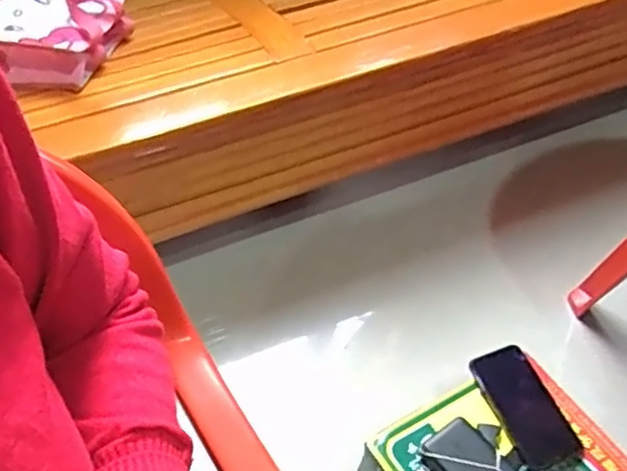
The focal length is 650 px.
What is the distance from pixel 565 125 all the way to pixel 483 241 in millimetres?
351

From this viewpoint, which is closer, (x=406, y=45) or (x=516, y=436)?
(x=516, y=436)

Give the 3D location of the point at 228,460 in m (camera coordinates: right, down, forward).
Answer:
(-0.056, 0.148, 0.406)

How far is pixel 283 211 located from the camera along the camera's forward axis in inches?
46.96

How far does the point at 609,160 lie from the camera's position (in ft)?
4.440

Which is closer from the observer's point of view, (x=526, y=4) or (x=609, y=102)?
(x=526, y=4)

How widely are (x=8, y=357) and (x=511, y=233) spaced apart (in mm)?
1204

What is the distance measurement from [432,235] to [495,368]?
0.491 meters

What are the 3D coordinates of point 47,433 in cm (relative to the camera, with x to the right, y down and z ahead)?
(-9.8, 7.3, 22.4)

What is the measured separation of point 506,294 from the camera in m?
1.227

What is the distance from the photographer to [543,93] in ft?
4.168

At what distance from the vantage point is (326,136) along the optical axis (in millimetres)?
1104

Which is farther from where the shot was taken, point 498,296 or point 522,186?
point 522,186

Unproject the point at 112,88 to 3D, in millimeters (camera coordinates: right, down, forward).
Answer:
(-316, -223, 1011)

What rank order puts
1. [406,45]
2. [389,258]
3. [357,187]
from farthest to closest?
[389,258] > [357,187] > [406,45]

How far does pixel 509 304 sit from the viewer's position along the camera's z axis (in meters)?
1.211

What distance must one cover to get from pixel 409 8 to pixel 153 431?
3.246ft

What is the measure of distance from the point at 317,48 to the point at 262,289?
20.39 inches

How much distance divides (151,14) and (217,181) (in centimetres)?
34.4

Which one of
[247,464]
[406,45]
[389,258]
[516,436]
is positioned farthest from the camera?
[389,258]

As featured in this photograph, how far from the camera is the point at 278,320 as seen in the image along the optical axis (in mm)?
1329

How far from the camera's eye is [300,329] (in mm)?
1321

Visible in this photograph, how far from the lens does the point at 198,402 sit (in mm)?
428
